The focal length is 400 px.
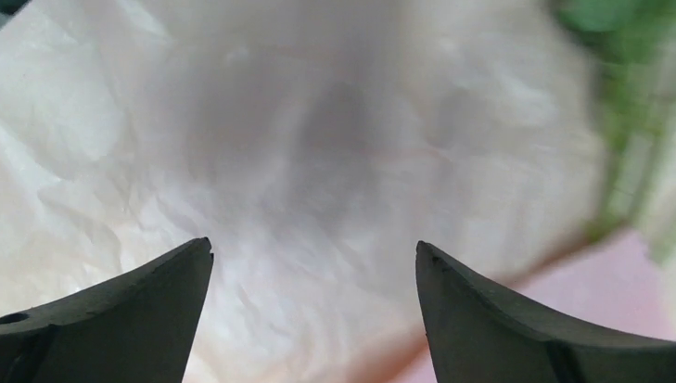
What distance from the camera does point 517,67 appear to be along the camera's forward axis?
7.13 inches

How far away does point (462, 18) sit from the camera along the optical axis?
0.568 ft

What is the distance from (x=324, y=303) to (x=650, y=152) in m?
0.177

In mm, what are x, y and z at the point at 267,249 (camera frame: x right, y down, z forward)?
(-35, 29, 196)

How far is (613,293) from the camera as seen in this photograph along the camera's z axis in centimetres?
22.0

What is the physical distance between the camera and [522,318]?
7.9 centimetres

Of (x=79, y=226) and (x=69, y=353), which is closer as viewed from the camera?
(x=69, y=353)

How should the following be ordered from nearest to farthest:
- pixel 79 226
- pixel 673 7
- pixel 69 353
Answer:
pixel 69 353
pixel 673 7
pixel 79 226

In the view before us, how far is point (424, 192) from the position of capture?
0.617 ft

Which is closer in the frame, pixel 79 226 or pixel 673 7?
pixel 673 7

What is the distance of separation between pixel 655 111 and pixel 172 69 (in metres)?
0.220

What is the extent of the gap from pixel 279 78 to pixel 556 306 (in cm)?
18.9

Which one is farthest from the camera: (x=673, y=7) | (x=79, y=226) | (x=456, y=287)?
(x=79, y=226)

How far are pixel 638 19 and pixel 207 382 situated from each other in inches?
10.43

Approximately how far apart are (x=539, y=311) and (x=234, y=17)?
0.153m

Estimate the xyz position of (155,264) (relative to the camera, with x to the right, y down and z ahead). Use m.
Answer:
(-0.052, 0.021, 0.111)

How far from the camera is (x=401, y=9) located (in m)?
0.169

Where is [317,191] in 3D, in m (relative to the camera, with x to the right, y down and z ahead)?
(-0.010, 0.000, 0.185)

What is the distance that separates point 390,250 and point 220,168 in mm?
92

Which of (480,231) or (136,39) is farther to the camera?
(480,231)

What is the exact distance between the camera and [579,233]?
0.206 meters

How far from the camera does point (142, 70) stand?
6.68 inches

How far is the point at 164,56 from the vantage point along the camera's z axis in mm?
168
